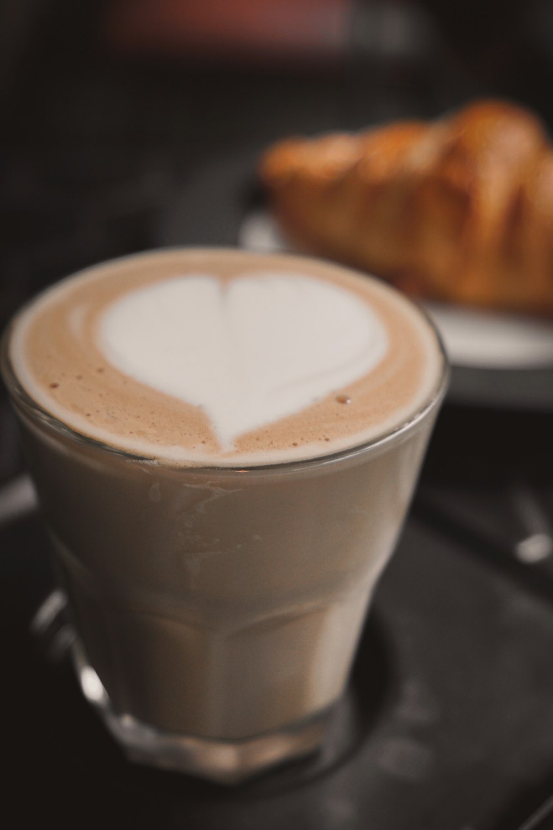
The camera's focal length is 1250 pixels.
[request] Please tell me the depth of the glass base as seen from the camera.
[reply] 27.2 cm.
[request] Please tell me the depth of point [527, 543] as seen from the camera.
[reply] 32.5 cm.
[request] Please tell me the depth of point [142, 268] as seen from the camera.
[reply] 28.1 cm.
